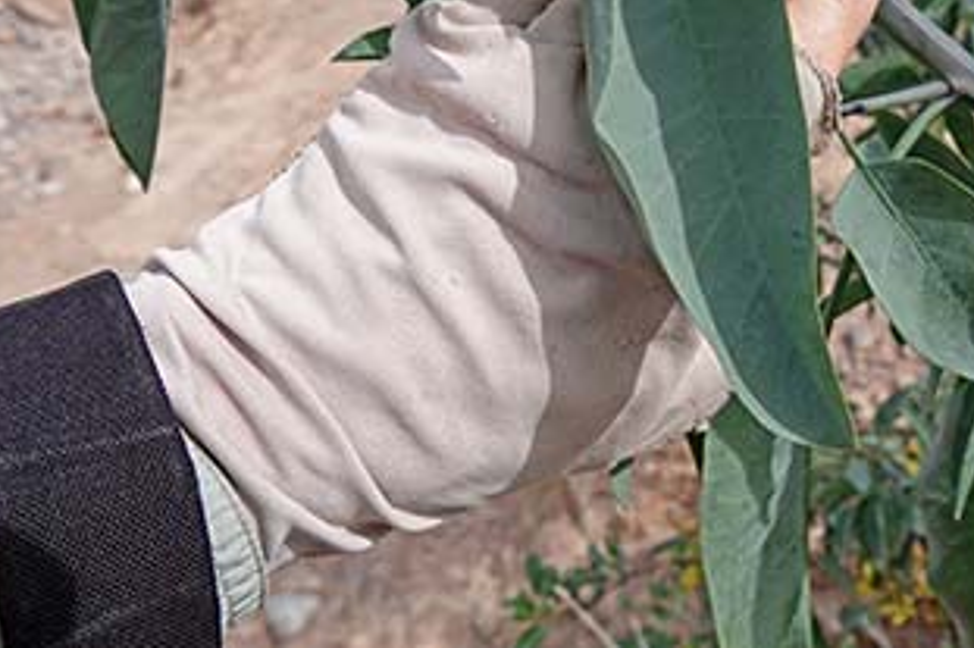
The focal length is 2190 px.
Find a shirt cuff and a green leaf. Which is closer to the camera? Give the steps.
Shirt cuff: at (227, 543), depth ≈ 52.4 cm
Green leaf: at (715, 129), depth ≈ 41.5 cm
Comparison: 41.5 < 52.4
Answer: green leaf
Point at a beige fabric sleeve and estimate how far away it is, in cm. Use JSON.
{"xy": [430, 292], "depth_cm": 50.9}
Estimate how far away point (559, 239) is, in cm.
50.6
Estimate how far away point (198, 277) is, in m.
0.527
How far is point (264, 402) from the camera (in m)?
0.518
